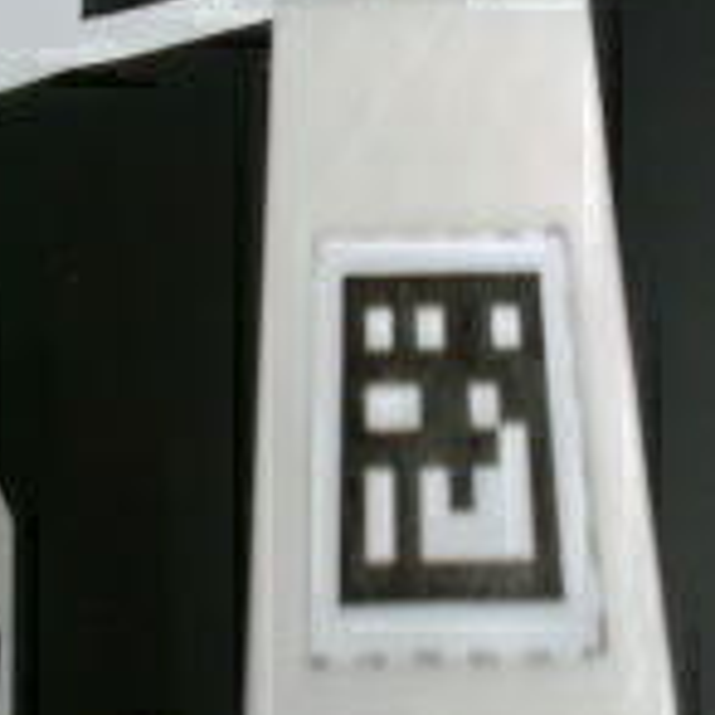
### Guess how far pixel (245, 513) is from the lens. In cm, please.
Roughly 20.4 centimeters

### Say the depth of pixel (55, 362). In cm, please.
Roughly 22.2 centimeters

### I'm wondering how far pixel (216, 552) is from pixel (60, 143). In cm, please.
Roughly 9.5 centimeters

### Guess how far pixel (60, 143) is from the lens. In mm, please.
Roughly 244 millimeters

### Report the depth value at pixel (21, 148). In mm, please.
Roughly 244 millimeters

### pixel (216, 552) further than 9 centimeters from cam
Yep

